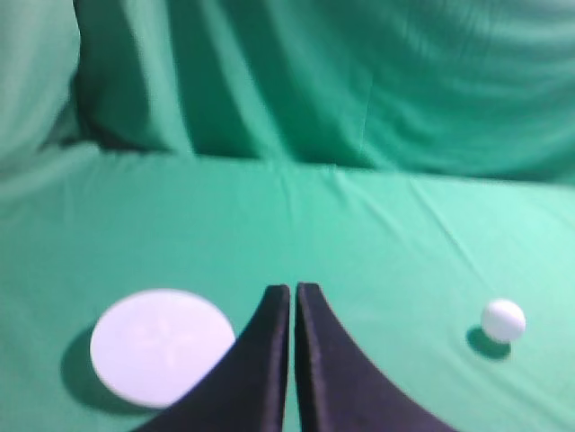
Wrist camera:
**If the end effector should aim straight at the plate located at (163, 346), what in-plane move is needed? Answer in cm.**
left by 10.7, then down by 17.3

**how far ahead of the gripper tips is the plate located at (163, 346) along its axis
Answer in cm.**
20.0

